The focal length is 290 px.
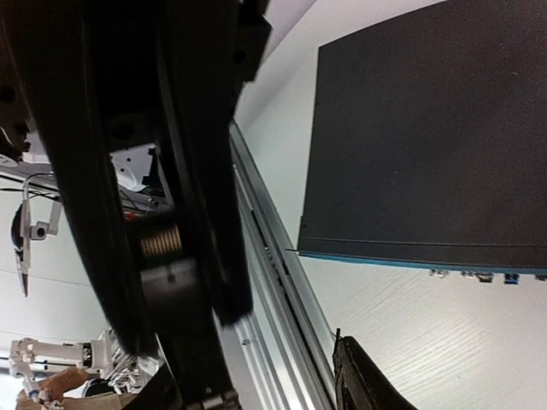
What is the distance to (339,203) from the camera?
0.297 metres

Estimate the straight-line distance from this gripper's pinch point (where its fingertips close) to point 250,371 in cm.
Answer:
33.9

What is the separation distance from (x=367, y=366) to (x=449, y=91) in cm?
25.9

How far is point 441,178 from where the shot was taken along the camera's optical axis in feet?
0.728

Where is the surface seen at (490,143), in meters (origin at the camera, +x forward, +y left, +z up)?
(0.192, -0.185, 0.052)

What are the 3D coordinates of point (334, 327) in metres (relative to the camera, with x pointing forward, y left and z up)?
(0.314, -0.078, -0.141)

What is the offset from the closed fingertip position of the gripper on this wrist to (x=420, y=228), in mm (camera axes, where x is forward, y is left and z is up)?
(134, -132, 32)

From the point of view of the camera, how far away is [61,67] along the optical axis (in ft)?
0.125

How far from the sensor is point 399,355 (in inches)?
9.80

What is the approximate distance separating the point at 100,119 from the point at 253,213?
0.423 m

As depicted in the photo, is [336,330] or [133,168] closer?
[336,330]

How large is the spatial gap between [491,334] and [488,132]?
0.175 m

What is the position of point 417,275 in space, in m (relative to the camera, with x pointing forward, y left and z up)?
(0.259, -0.148, -0.069)

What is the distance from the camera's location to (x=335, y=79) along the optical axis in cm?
33.7

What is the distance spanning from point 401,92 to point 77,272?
1866mm

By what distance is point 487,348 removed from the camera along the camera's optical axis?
18.8 centimetres

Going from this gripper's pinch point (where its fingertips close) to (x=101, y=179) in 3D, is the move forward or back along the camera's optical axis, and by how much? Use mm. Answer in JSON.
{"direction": "back", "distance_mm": 51}

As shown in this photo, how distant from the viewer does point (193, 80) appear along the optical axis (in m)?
0.044

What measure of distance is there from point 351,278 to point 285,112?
0.942ft

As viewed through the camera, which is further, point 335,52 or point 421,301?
point 335,52

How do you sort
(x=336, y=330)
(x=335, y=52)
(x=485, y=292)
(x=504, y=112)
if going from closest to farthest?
(x=504, y=112)
(x=485, y=292)
(x=336, y=330)
(x=335, y=52)

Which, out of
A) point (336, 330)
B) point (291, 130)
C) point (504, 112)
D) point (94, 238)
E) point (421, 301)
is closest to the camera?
point (94, 238)

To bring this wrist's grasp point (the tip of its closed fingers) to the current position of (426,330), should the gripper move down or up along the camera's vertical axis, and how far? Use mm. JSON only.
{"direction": "down", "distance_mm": 68}

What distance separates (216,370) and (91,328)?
7.223 ft

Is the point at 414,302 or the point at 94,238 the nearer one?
the point at 94,238

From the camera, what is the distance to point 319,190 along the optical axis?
0.322 meters

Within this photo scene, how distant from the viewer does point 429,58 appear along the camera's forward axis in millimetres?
245
